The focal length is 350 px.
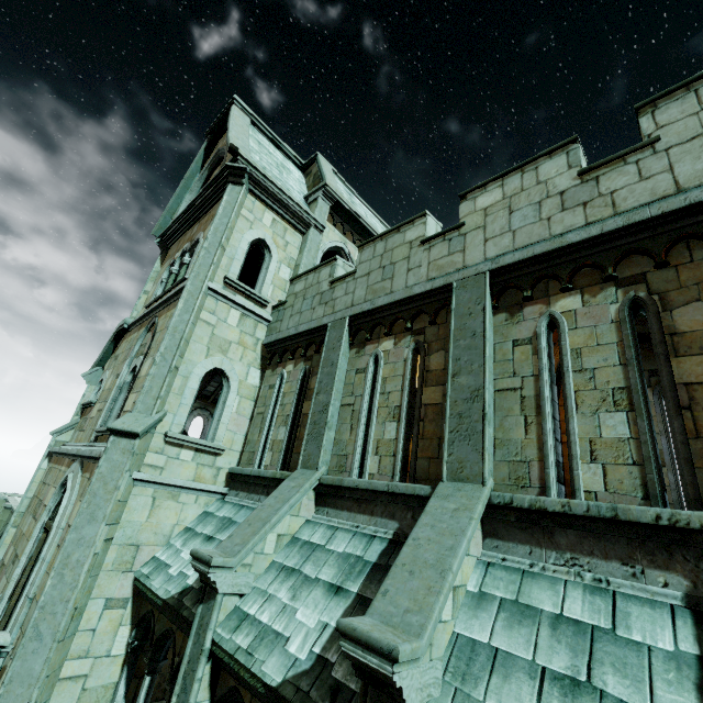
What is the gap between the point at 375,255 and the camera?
825 cm

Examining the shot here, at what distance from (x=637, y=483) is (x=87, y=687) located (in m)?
9.51

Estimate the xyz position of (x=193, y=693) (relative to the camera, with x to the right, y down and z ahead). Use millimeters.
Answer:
(-2051, 4453, 4574)

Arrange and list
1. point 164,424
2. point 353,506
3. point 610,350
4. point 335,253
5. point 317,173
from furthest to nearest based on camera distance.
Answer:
1. point 335,253
2. point 317,173
3. point 164,424
4. point 353,506
5. point 610,350

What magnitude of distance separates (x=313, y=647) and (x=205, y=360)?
6.72 metres

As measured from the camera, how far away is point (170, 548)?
745 centimetres

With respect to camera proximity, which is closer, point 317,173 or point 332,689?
point 332,689

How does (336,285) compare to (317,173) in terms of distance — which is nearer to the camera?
(336,285)

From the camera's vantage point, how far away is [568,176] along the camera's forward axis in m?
5.54

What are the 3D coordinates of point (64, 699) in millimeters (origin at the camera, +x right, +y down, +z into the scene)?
(-5024, 6081, 6148)

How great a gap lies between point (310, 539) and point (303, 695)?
222 cm

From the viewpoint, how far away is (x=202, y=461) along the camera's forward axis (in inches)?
336

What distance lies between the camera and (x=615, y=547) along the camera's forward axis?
11.7ft

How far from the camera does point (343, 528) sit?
5.73 m

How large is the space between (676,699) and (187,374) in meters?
9.03

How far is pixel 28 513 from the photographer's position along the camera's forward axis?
429 inches

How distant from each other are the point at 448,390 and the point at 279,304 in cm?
665

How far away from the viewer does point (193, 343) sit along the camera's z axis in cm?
888

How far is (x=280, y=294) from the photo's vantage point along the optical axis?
36.6 feet

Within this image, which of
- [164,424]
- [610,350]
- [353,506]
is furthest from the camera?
[164,424]

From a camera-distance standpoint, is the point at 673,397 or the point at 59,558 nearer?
the point at 673,397

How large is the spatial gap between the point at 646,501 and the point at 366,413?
416 centimetres

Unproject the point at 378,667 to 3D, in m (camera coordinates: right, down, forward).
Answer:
(0.22, 2.59, 2.88)
